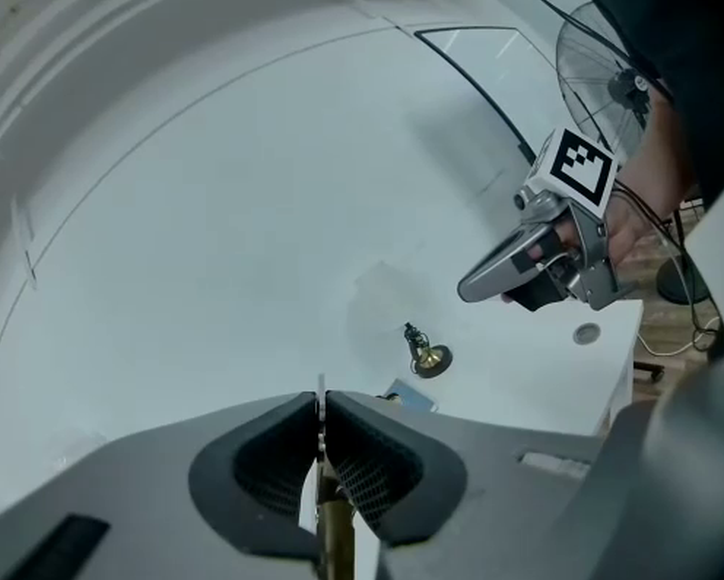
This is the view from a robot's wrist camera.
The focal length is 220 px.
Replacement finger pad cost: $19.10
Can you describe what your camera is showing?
I see a white table with a small black and gold object on it, my gripper's jaws in the foreground, and a person's hand holding another gripper device on the right.
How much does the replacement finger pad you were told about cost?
$19.10
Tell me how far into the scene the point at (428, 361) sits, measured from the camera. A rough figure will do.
~73 cm
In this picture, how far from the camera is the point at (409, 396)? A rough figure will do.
~65 cm
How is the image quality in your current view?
The image is a bit soft and dim, with wide-angle distortion.
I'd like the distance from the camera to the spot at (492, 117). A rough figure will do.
~102 cm
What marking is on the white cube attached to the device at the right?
A black and white square fiducial marker
